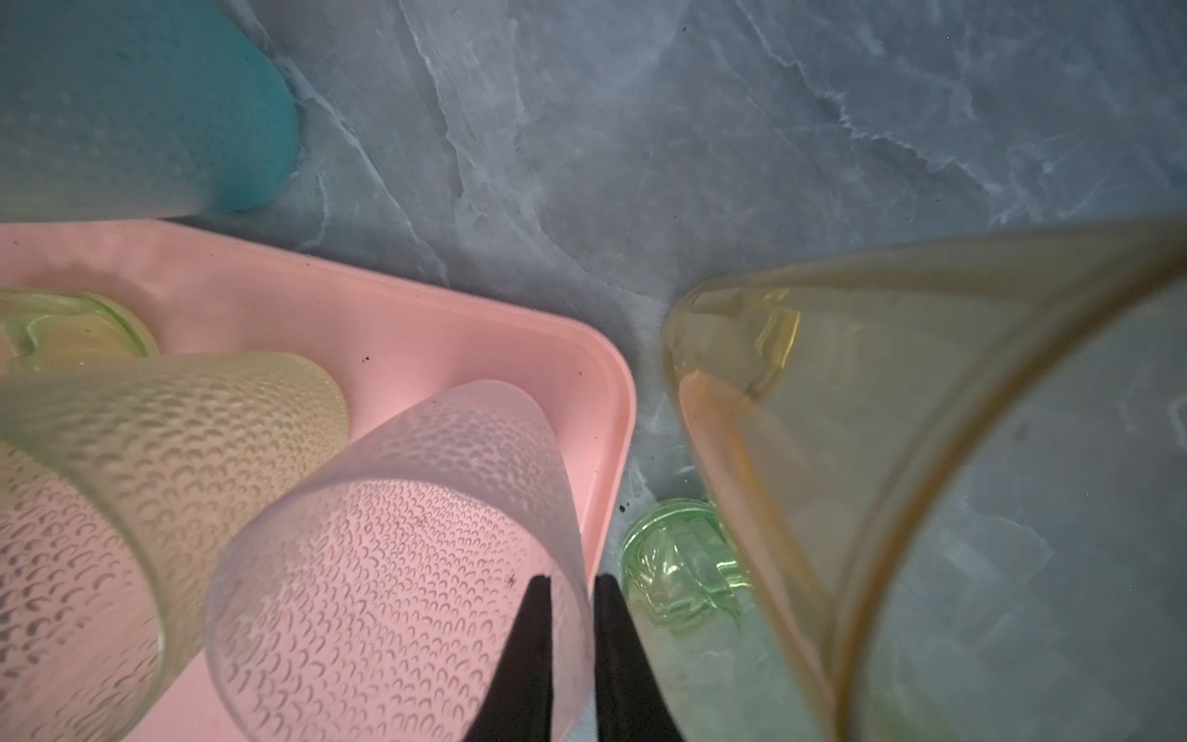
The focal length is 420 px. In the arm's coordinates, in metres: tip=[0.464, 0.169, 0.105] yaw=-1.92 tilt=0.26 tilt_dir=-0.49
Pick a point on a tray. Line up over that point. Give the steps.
Tray: at (402, 338)
Spot straight below the gripper: (576, 445)
Gap right in the image ≈ -0.070 m
Gap up in the image ≈ 0.044 m
Image right, in the arm's axes = (cos(yaw), sin(yaw)) = (cos(-1.92), sin(-1.92)) = (-0.342, -0.940)
Image up, in the arm's axes = (-sin(yaw), cos(yaw)) = (0.940, -0.342)
Move = gap right * image right + gap up * image up = -0.070 * (-0.342, -0.940) + 0.044 * (0.940, -0.342) = (0.065, 0.051) m
Target = tip + move = (0.464, 0.169) + (0.065, 0.051) = (0.529, 0.220) m
Length of the move = sqrt(0.065^2 + 0.051^2) = 0.083 m
Lined up to begin with (within 0.02 m)? 0.083 >= 0.02, so no
